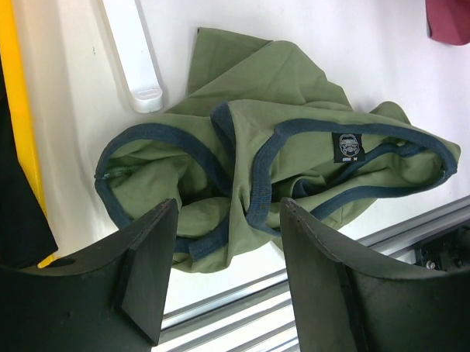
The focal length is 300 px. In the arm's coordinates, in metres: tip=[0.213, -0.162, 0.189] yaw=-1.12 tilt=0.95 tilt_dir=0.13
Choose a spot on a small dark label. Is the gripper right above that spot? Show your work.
Small dark label: pixel (348, 146)
Where the gripper would land: (172, 189)
Offset right in the picture ≈ 0.190 m
Offset up in the picture ≈ 0.041 m
Picture right, in the arm's axes = (cos(yaw), sin(yaw)) = (cos(-1.12), sin(-1.12)) = (0.436, -0.900)
Picture up, in the arm's axes = (-sin(yaw), cos(yaw)) = (0.900, 0.436)
Move = offset right × picture right + offset up × picture up = 0.190 × (0.436, -0.900) + 0.041 × (0.900, 0.436) = (0.120, -0.153) m
New position = tip + move = (0.213, -0.162) + (0.120, -0.153) = (0.333, -0.315) m
Distance to move = √(0.120² + (-0.153)²) = 0.194 m
Lined up (within 0.02 m)? 0.194 ≥ 0.02, so no
